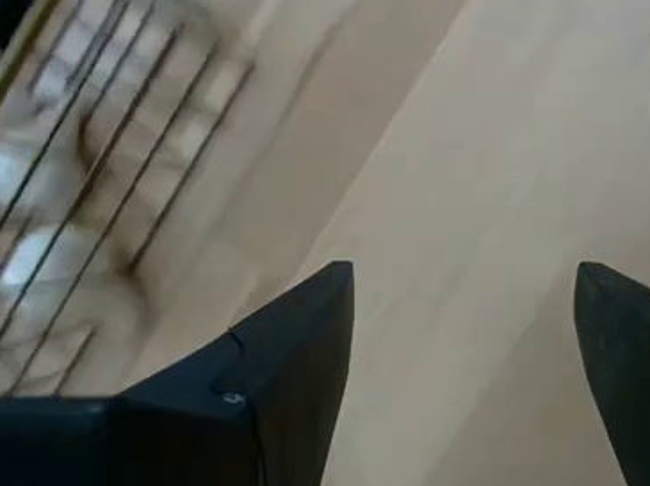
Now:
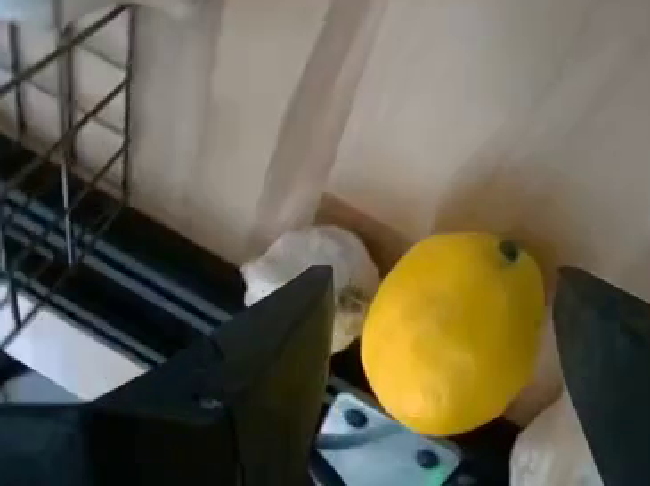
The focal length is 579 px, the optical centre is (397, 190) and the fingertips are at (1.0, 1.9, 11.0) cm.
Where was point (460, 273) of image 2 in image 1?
out of view
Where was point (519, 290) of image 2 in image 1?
out of view
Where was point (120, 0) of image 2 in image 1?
[92, 317]
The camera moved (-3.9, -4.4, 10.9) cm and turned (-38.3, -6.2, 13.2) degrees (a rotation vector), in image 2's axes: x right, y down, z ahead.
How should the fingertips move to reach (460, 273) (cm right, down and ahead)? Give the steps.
Same point in image 1: out of view, so can't triangulate
Depth: about 15.3 cm
Right of the camera = (x - centre x) * depth / focal length = (460 - 397) * 15.3 / 579 = 1.7 cm
Down from the camera = (y - centre y) * depth / focal length = (273 - 190) * 15.3 / 579 = 2.2 cm
Offset = (right, down, depth) - fingertips = (1.7, 2.2, 15.3) - (1.0, 1.9, 11.0) = (0.7, 0.3, 4.3) cm
If I closed now, would that point be between the fingertips? no
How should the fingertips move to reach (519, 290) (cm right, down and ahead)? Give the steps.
Same point in image 1: out of view, so can't triangulate
Depth: about 15.4 cm
Right of the camera = (x - centre x) * depth / focal length = (519 - 397) * 15.4 / 579 = 3.2 cm
Down from the camera = (y - centre y) * depth / focal length = (290 - 190) * 15.4 / 579 = 2.7 cm
Offset = (right, down, depth) - fingertips = (3.2, 2.7, 15.4) - (1.0, 1.9, 11.0) = (2.2, 0.8, 4.4) cm
If I closed now, would that point be between the fingertips? no
